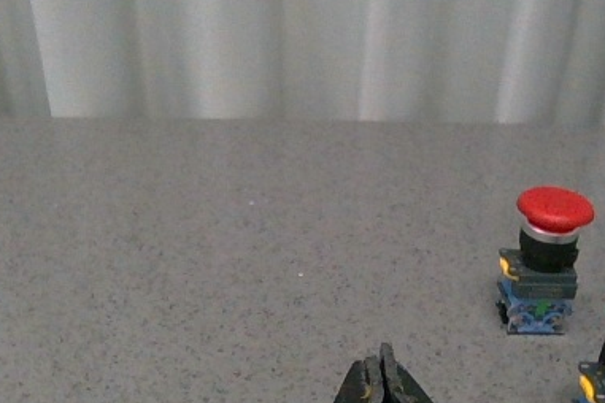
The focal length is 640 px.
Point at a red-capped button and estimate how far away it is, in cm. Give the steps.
Location: (556, 210)
Opposite edges: (520, 198), (591, 221)
Apparent size = √((591 - 520)² + (221 - 198)²) = 75 px
True size ≈ 3.6 cm
Depth = focal length × true size / apparent size = 640 × 3.6 / 75 = 30.7 cm
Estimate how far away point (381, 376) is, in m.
0.092
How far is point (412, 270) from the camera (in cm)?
40.6
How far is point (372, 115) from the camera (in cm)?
65.2
